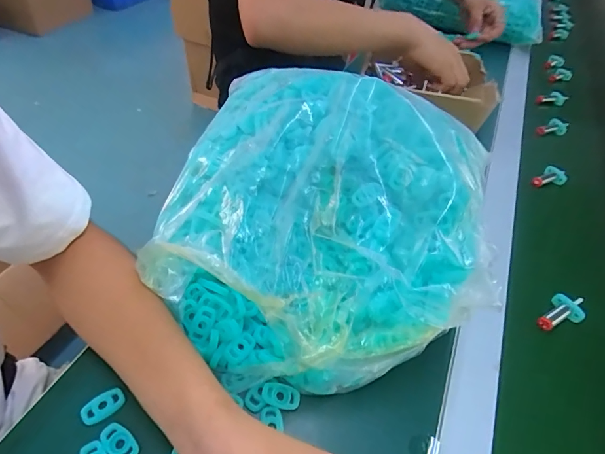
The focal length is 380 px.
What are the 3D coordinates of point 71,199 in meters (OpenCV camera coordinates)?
(-0.199, -0.024, 0.319)

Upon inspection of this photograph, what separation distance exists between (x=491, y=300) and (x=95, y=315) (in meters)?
0.30

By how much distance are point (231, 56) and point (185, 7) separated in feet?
3.38

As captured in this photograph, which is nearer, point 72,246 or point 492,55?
point 72,246

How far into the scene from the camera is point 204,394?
246mm

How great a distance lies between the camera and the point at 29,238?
0.954ft

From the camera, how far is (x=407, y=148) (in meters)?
0.39

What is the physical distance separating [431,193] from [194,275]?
0.754 feet

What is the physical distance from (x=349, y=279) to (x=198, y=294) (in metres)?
0.14

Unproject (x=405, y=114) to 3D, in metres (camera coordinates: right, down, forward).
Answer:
(0.106, -0.116, 0.403)

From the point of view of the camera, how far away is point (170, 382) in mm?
259

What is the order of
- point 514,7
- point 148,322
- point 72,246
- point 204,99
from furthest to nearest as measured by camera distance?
point 204,99 > point 514,7 > point 72,246 > point 148,322

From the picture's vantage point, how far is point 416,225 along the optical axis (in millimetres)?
368

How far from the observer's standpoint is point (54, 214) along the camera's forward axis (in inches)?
11.81

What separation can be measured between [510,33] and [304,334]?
98.6cm

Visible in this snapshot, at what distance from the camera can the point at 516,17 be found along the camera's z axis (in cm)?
92.4

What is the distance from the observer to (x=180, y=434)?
242mm

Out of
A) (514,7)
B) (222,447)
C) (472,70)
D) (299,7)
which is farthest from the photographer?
(514,7)

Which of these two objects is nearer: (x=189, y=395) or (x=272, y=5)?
(x=189, y=395)

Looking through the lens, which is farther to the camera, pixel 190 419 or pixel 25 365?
pixel 25 365

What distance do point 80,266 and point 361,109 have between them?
304mm

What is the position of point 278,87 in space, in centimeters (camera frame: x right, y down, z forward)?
(-2.8, -16.2, 44.4)

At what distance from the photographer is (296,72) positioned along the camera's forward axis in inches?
18.08
